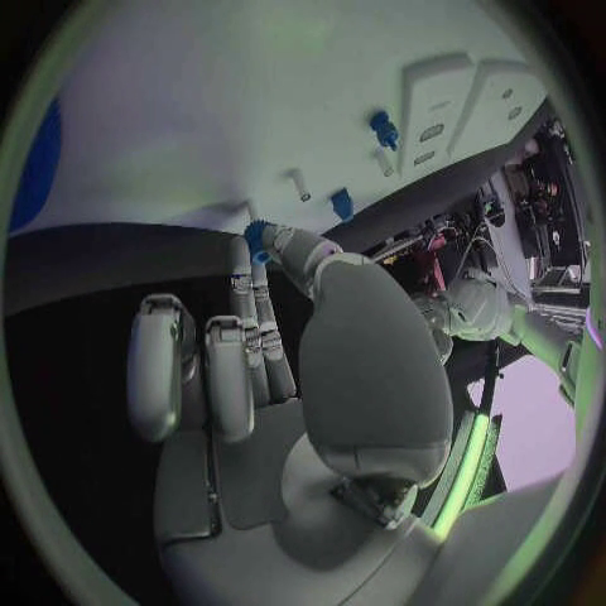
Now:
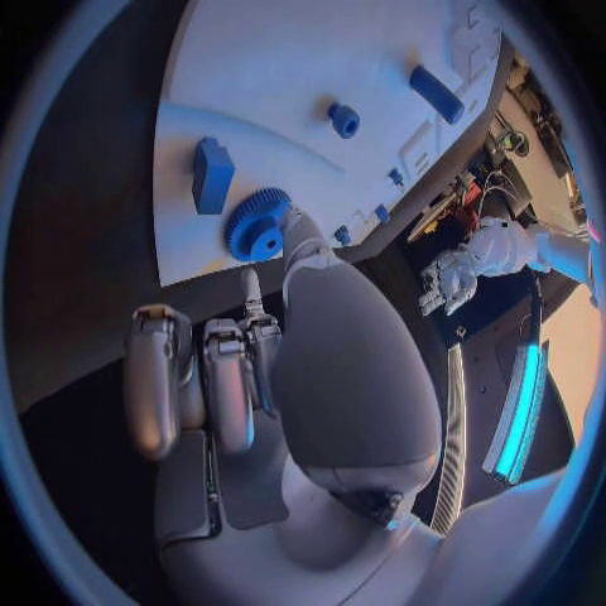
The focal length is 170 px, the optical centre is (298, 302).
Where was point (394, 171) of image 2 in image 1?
[384, 116]
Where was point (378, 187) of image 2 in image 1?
[344, 135]
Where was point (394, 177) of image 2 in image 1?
[381, 129]
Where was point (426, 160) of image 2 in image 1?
[432, 149]
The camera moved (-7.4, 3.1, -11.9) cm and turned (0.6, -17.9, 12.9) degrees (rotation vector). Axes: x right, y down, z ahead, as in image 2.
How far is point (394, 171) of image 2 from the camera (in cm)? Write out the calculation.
Match in image 1: (384, 116)
Lens distortion: too large to triangulate
Depth ~ 18.0 cm
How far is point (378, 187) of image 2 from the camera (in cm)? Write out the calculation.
Match in image 1: (344, 135)
Lens distortion: too large to triangulate
Depth ~ 20.1 cm
